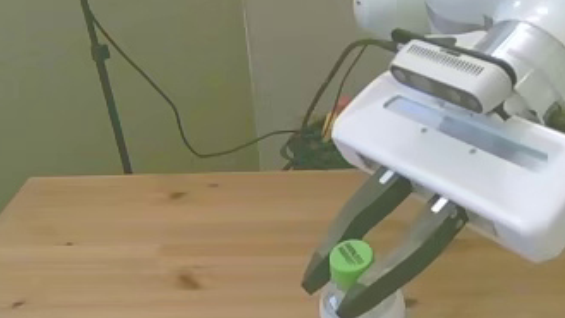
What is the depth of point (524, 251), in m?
0.403
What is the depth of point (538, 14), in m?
0.456
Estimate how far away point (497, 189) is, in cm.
41.3
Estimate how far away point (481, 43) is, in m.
0.463
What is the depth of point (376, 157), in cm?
47.9
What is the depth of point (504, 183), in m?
0.414
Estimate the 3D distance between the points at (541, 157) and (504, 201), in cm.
4.0
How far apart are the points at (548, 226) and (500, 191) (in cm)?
3.9
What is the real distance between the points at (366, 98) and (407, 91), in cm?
3.3
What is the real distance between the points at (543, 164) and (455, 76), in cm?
9.9
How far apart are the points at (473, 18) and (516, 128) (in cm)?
11.7
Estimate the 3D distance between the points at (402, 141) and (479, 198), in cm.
8.4
